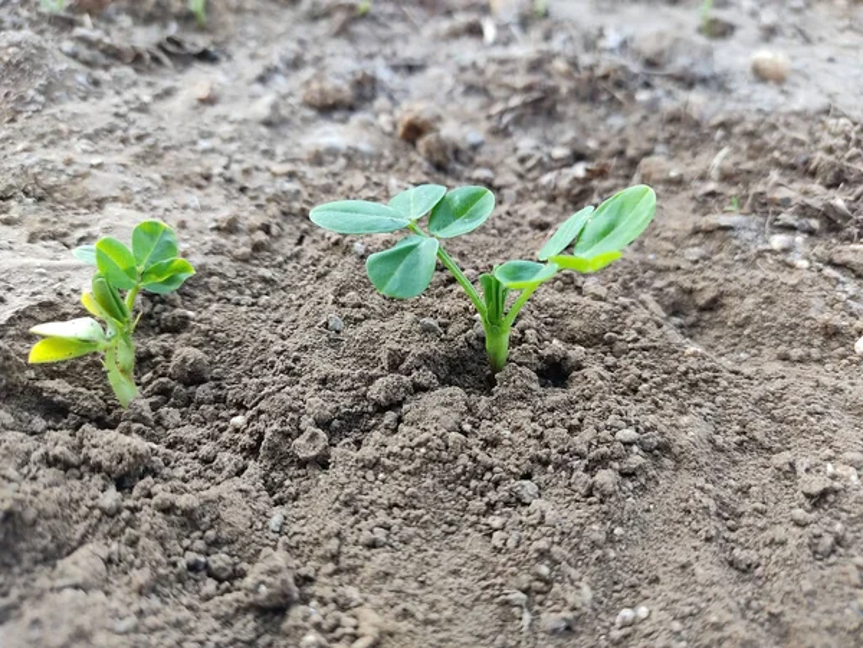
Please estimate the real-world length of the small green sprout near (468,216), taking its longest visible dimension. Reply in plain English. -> Around 7.8 centimeters long.
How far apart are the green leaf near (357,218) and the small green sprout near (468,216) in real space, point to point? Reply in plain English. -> I'd say 2.7 centimeters.
